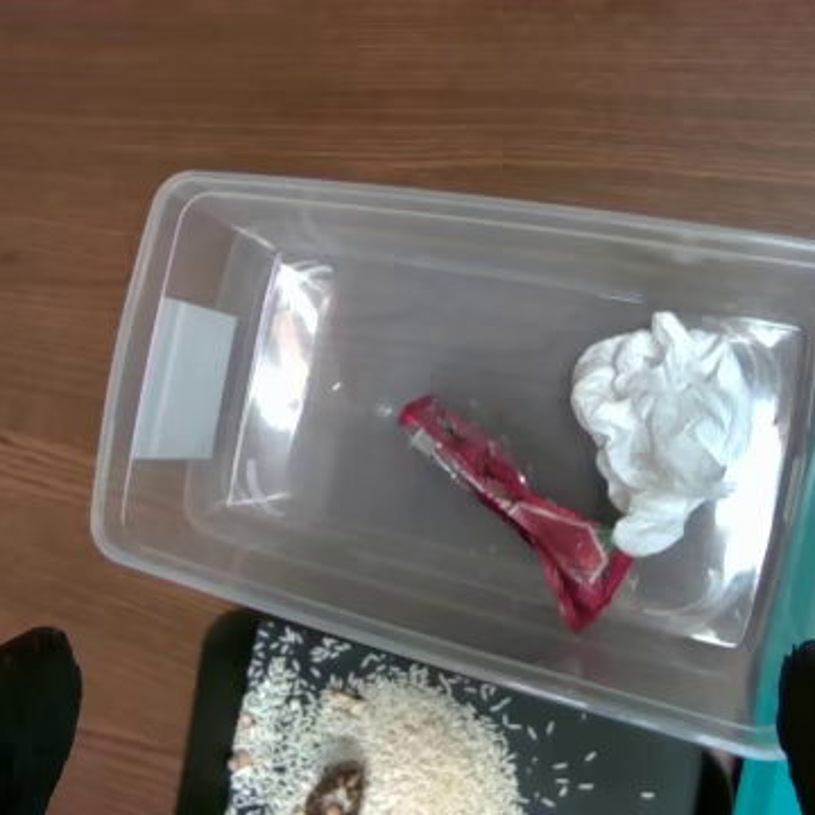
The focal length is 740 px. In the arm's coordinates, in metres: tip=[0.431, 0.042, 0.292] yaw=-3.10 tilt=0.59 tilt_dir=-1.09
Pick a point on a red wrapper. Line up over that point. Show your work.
Red wrapper: at (582, 564)
Where the gripper would land: (583, 519)
Gap right in the image: about -0.001 m
Gap up in the image: about -0.021 m
Image right, in the arm's axes = (cos(yaw), sin(yaw)) = (cos(-3.10), sin(-3.10)) = (-0.999, -0.042)
Image up, in the arm's axes = (-sin(yaw), cos(yaw)) = (0.042, -0.999)
Move = gap right * image right + gap up * image up = -0.001 * (-0.999, -0.042) + (-0.021) * (0.042, -0.999) = (0.000, 0.021) m
Goal = tip + move = (0.431, 0.042) + (0.000, 0.021) = (0.431, 0.063) m
Distance to move = sqrt(0.000^2 + 0.021^2) = 0.021 m
Lined up already (within 0.02 m)? 0.021 >= 0.02, so no
